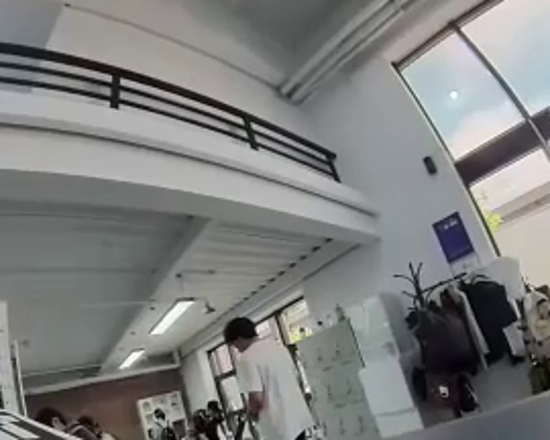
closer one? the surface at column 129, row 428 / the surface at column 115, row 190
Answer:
the surface at column 115, row 190
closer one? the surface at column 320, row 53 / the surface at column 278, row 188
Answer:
the surface at column 278, row 188
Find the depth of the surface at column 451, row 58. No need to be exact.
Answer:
3.6 m
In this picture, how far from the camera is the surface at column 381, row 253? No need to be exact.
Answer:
3.4 m
